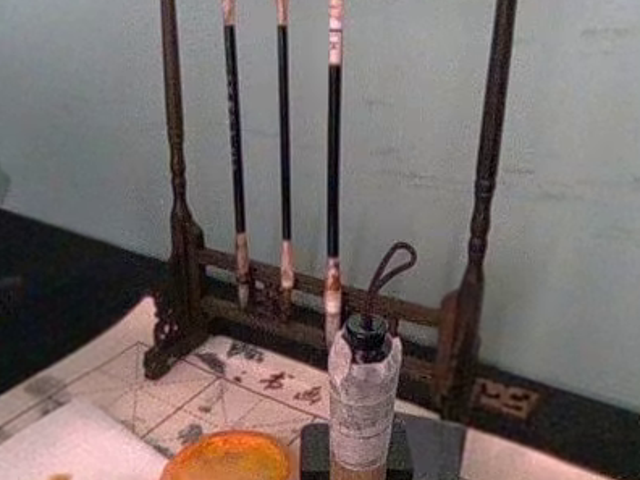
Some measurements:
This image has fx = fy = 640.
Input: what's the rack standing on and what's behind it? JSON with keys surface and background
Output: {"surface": "dark tabletop, partly covered by a pale sheet with grid lines and black ink marks", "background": "plain grey-green wall"}
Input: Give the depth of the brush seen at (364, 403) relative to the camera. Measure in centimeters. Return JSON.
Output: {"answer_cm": 12.3}
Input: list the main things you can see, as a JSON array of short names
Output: ["wooden rack", "hanging brushes", "bottle-like object with cord loop", "orange round object", "paper with grid lines and ink marks", "wall"]
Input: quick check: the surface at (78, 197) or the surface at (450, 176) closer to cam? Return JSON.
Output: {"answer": "surface at (450, 176)"}
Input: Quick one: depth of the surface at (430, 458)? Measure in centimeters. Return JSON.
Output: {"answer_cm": 37.6}
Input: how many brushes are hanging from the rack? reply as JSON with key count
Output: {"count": 3}
